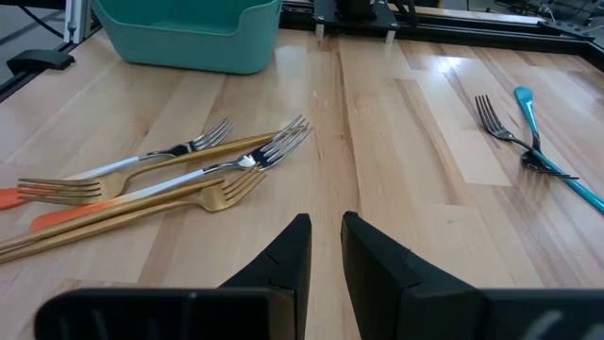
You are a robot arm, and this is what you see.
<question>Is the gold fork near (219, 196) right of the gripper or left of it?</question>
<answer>left</answer>
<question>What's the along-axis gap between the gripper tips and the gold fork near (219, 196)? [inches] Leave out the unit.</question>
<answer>4.2</answer>
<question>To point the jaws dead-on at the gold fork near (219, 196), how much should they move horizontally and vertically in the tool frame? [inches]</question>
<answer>left 2.7, down 1.6</answer>
